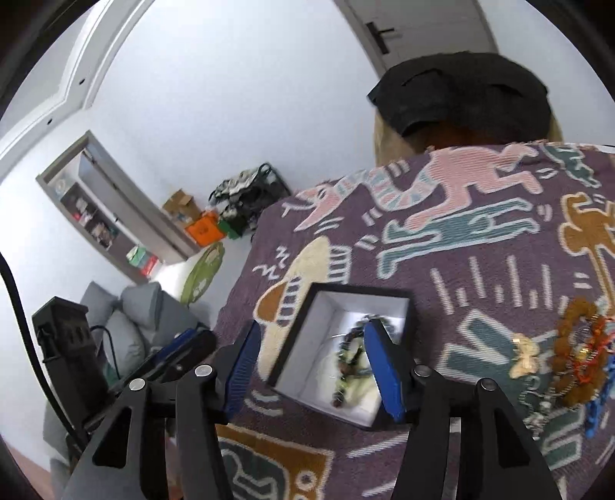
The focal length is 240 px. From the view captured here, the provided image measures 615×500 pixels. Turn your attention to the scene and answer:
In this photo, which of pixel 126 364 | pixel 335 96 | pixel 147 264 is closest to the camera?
pixel 126 364

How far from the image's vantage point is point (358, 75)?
43.68 inches

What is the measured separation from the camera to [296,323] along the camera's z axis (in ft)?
0.755

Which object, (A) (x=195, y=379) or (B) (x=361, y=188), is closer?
(A) (x=195, y=379)

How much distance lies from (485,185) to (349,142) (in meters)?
1.462

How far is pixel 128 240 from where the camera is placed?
9.336 feet

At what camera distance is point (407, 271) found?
26.2 centimetres

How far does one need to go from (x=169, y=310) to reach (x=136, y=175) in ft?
6.088

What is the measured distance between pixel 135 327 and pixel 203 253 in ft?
4.612

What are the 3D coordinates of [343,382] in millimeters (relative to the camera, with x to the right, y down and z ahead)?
(31, 114, 208)

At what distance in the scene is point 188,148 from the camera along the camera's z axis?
1723mm

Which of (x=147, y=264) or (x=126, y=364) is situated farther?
(x=147, y=264)

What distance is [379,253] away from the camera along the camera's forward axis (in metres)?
0.301

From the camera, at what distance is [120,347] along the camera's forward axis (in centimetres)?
98.5

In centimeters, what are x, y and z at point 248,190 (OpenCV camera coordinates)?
(-50.2, -59.5, 177.9)

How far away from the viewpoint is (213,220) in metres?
2.288

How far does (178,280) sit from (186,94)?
1.981m

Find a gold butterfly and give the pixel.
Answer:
[525,358]
